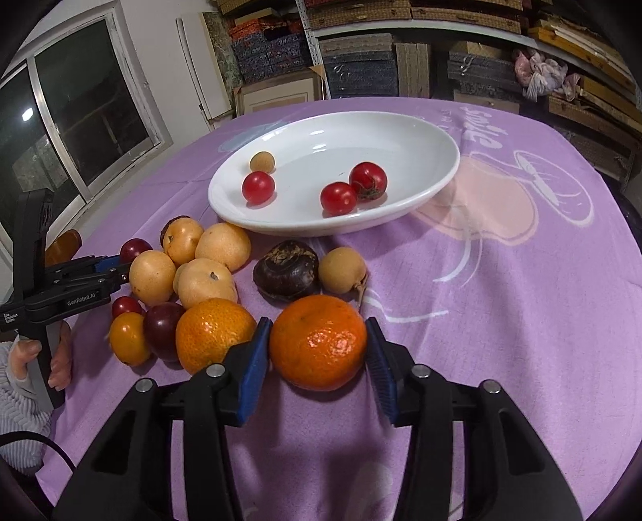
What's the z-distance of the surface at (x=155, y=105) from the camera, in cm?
95.7 centimetres or so.
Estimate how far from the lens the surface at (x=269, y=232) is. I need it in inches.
It's 6.7 inches away.
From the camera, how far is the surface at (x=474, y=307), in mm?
125 millimetres from the camera.
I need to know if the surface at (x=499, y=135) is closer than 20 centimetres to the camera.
No.
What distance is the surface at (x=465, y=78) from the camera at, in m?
0.743 metres or so.
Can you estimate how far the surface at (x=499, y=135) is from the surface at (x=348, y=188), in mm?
approx 331 millimetres
